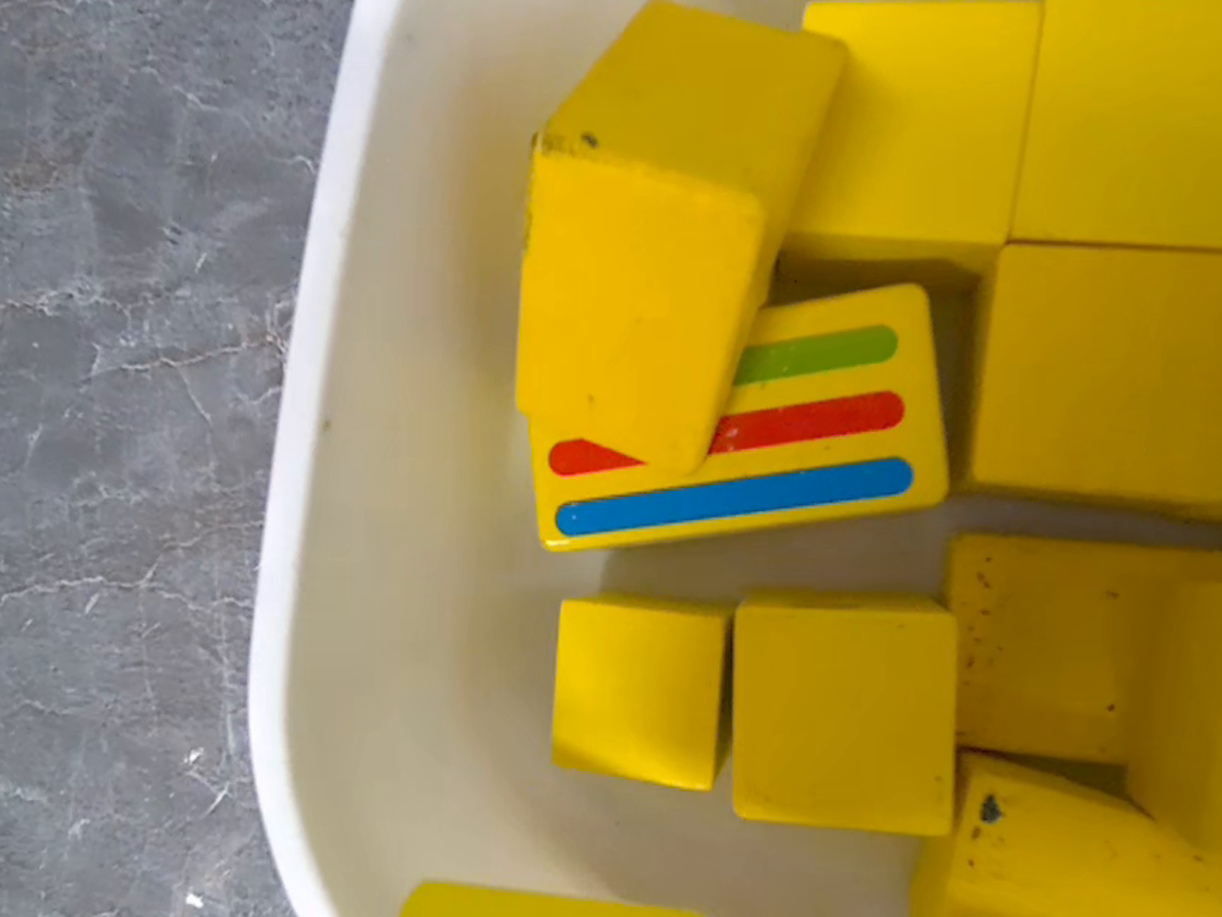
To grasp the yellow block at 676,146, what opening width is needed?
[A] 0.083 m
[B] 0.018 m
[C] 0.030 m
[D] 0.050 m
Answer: [C] 0.030 m
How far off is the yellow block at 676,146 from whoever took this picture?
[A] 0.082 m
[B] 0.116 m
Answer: [B] 0.116 m
